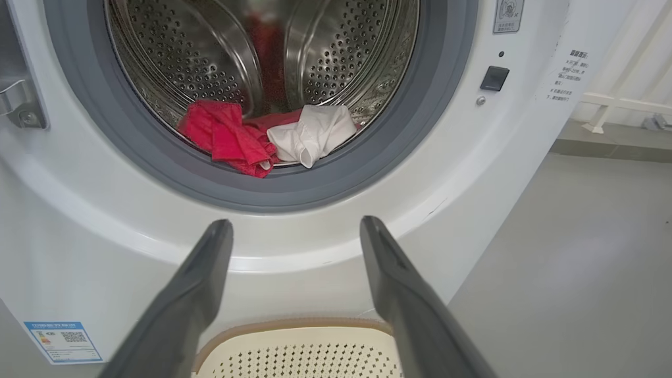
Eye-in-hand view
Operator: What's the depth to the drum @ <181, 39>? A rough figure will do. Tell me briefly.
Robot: Roughly 485 mm.
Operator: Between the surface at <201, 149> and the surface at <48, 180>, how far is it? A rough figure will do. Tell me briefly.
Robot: Roughly 150 mm.
